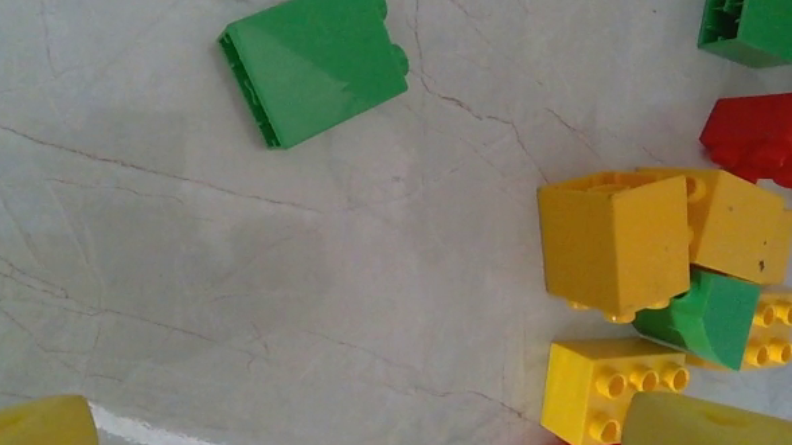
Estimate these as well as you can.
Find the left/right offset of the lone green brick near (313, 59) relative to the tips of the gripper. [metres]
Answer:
0.010 to the left
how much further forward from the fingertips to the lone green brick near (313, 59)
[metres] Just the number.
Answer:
0.064
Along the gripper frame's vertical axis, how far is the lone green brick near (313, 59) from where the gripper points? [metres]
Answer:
0.052 up
